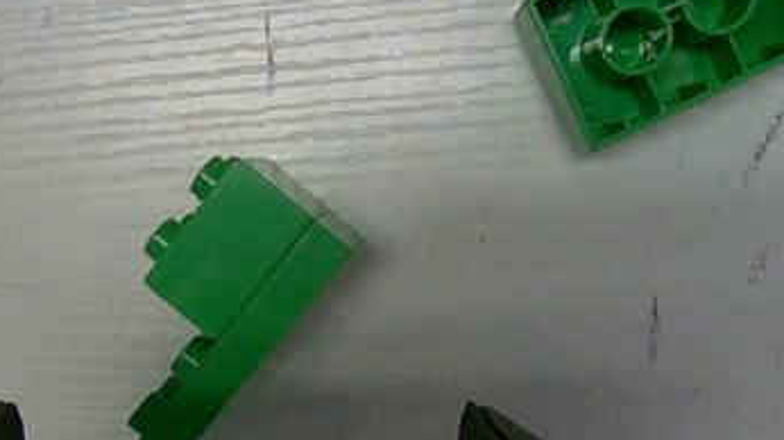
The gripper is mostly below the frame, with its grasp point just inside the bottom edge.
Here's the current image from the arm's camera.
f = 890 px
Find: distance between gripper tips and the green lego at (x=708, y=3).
12.0cm in a straight line.
